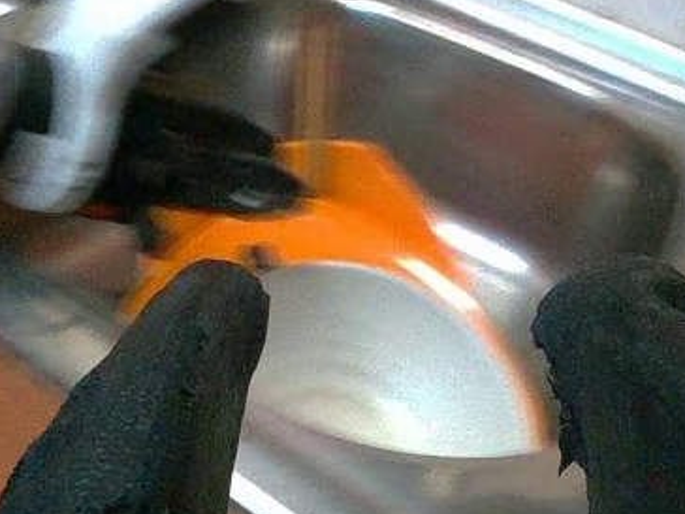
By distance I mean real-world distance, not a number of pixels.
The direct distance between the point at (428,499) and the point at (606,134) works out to 353 mm.
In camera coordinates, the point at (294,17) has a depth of 559 mm.
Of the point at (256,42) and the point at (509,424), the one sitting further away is the point at (256,42).
